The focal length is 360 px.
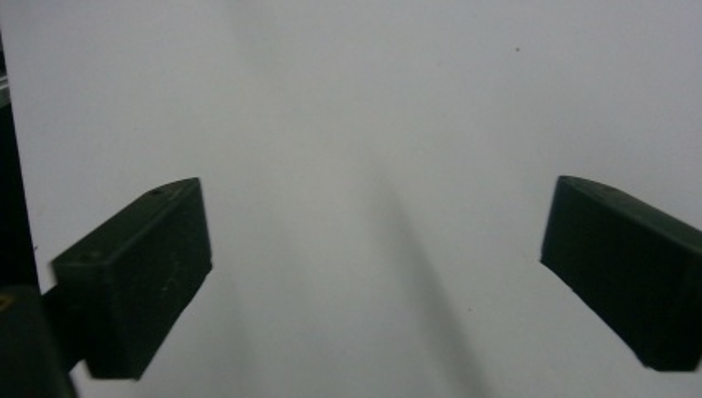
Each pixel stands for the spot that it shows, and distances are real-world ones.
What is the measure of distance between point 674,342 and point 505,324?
10.2 cm

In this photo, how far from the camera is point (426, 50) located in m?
0.214

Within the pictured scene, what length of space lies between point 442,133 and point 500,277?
80 millimetres

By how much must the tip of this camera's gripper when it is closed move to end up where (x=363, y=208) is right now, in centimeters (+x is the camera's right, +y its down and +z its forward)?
(-0.2, -0.2, 7.2)

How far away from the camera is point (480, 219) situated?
7.00 inches

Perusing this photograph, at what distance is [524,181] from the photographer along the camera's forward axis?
7.18 inches

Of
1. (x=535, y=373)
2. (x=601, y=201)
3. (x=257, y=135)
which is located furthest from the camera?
(x=257, y=135)

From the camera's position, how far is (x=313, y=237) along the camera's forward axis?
0.181 m

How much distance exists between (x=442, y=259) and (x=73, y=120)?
23.1cm

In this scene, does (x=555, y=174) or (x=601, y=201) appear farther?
(x=555, y=174)

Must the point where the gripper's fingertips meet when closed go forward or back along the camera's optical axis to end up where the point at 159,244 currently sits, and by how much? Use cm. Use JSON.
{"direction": "back", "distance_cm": 4.3}

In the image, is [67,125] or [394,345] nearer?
[394,345]

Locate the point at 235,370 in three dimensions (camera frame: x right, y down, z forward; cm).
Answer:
(-5.2, 7.8, 16.3)

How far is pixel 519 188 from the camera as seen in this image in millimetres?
182

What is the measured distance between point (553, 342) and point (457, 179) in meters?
0.085

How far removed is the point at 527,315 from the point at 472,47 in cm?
15.1

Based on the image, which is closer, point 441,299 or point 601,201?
point 601,201

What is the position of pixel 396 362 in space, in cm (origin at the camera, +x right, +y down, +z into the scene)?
(2.0, 7.3, 15.9)

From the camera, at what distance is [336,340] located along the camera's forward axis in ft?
0.539

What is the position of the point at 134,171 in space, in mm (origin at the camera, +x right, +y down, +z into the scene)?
(-121, -15, 202)

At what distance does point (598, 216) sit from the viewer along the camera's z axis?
0.077 metres

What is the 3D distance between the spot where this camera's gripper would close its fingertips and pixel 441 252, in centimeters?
7.3

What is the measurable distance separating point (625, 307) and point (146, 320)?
0.094 metres

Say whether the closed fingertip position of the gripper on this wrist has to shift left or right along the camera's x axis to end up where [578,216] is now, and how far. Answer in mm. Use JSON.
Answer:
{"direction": "right", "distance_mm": 44}

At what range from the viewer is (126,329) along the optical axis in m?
0.061

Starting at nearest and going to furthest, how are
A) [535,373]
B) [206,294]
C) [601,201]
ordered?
[601,201], [535,373], [206,294]

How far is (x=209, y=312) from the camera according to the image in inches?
6.80
